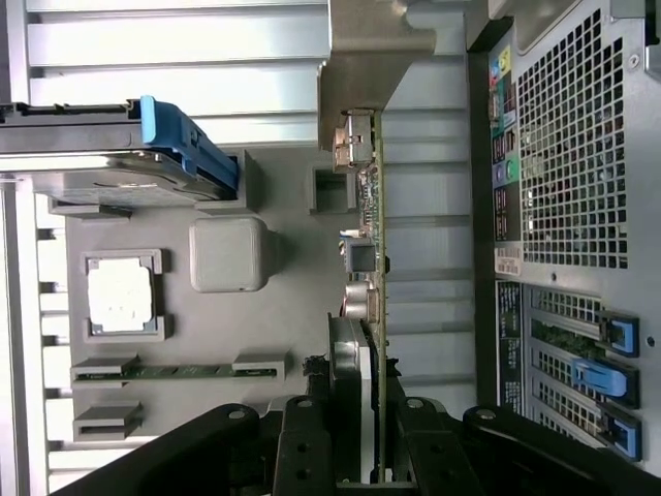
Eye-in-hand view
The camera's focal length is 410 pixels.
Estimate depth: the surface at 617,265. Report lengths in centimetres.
16.7 centimetres
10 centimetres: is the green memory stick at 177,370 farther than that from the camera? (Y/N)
Y
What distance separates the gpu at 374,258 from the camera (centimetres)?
13.9 centimetres
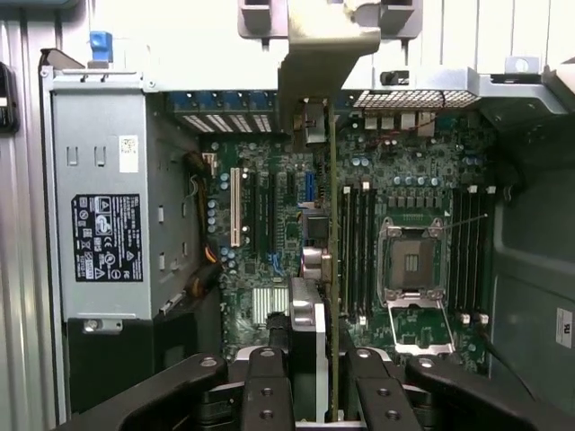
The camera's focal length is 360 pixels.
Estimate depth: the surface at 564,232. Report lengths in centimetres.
29.5 centimetres
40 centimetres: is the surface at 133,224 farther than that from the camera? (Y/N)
N
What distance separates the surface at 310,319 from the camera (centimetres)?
12.2 centimetres
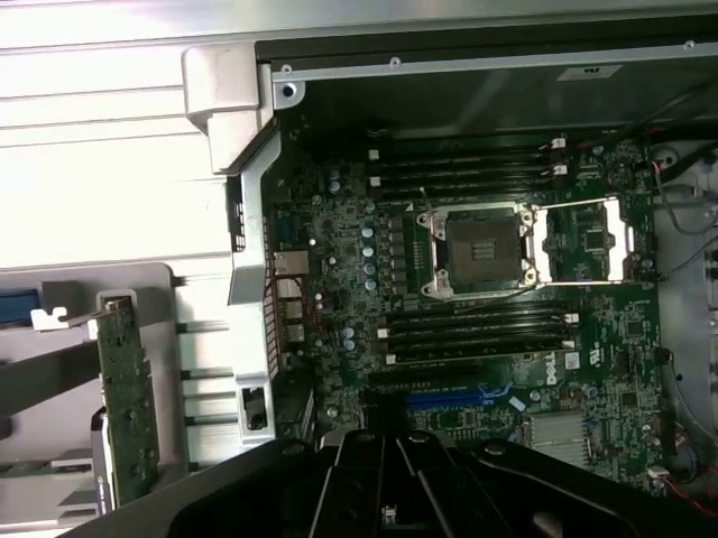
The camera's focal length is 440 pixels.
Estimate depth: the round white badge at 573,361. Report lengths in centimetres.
35.8 centimetres
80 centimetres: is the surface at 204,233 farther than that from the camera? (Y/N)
N
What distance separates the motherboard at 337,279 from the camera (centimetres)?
35.1 centimetres
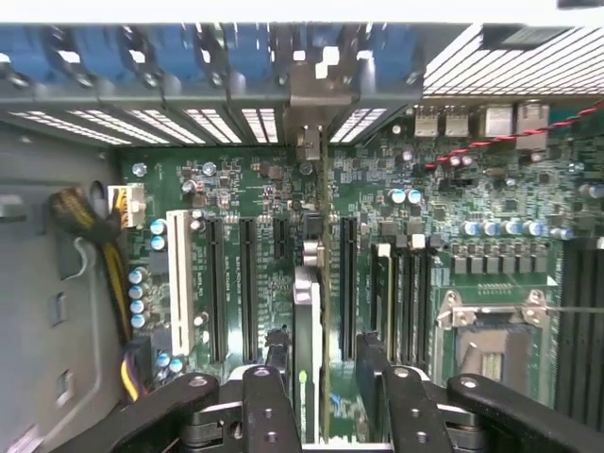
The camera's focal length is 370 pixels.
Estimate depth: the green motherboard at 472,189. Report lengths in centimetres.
23.1 centimetres
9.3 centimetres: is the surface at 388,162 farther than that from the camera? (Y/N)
Y
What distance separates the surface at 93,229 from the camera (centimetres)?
16.4 centimetres
